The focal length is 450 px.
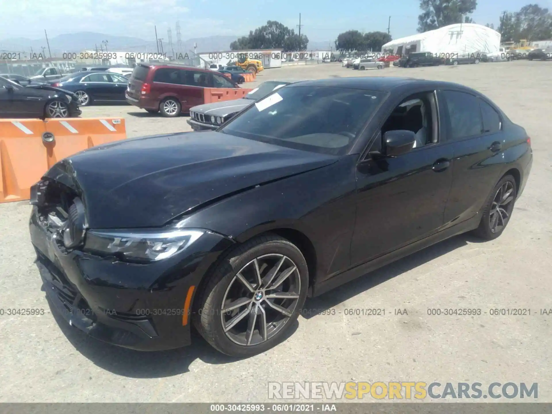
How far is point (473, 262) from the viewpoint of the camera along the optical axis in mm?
4469

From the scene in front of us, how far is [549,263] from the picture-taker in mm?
4504

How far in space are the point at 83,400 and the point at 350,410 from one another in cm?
149

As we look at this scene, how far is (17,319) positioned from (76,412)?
1182 millimetres

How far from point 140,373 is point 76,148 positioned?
170 inches

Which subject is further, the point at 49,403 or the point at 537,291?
the point at 537,291

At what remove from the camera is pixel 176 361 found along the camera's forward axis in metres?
2.86

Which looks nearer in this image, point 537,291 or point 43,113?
point 537,291

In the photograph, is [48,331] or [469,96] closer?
[48,331]

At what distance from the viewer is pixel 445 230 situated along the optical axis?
4.18m

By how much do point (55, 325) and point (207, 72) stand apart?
1348cm

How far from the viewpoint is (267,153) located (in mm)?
3219

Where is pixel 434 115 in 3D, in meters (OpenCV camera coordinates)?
(1.38, -0.80, 3.94)

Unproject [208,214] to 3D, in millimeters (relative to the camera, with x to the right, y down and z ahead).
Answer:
(-372, 39, 2510)

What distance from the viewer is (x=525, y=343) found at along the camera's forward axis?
322cm

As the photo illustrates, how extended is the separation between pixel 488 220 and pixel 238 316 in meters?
3.21

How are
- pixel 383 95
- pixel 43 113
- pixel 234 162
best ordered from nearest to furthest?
pixel 234 162
pixel 383 95
pixel 43 113

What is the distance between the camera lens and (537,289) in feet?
13.1

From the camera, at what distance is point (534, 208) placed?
20.2 feet

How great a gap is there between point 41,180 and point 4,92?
11.2 metres

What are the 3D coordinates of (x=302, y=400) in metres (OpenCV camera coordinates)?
(0.15, 1.12, 2.62)

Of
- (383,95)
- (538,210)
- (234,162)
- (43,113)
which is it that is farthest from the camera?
(43,113)

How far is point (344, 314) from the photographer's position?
11.4 ft
